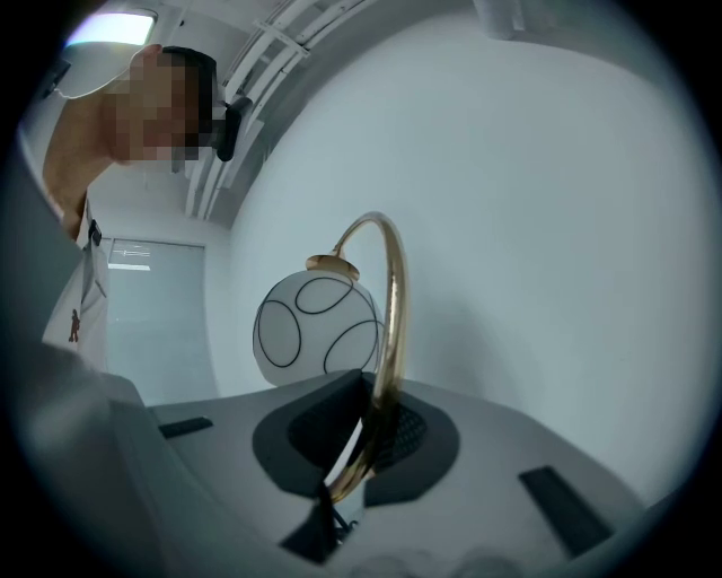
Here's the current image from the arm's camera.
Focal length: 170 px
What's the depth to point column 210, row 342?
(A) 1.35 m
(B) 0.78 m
A
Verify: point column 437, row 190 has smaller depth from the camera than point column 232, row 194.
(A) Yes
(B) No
A
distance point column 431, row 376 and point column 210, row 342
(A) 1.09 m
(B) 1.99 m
B
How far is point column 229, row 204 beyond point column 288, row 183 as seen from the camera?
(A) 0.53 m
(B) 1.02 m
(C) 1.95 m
B
